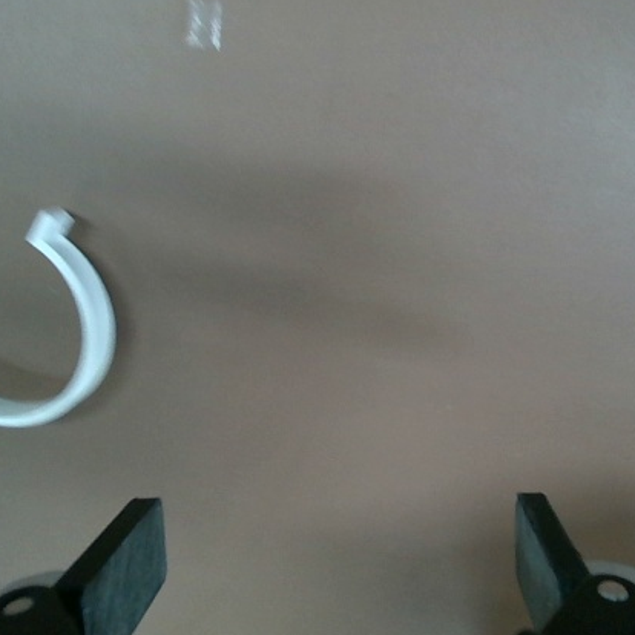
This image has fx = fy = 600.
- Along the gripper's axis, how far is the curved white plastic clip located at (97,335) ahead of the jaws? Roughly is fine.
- Roughly 27 centimeters ahead of the tips.
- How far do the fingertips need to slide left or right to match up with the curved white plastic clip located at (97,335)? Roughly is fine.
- From here, 20 centimeters left.
